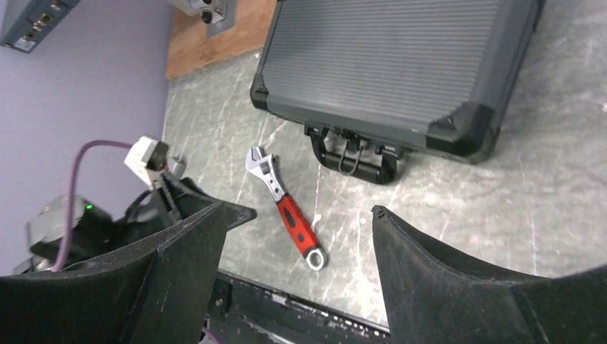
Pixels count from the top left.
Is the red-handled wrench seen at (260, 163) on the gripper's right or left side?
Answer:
Left, that's it.
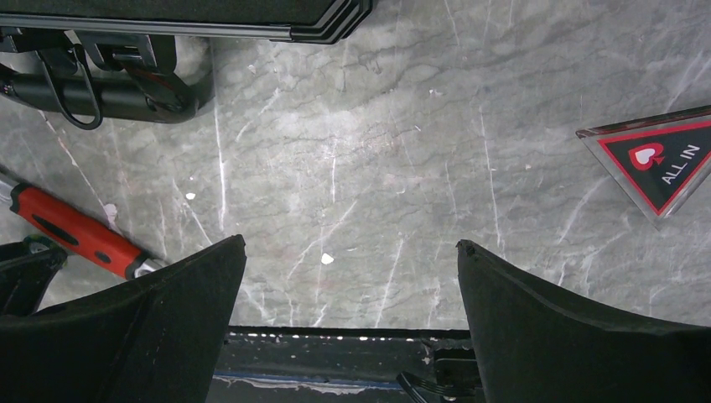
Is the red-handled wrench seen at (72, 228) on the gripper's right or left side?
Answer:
Left, that's it.
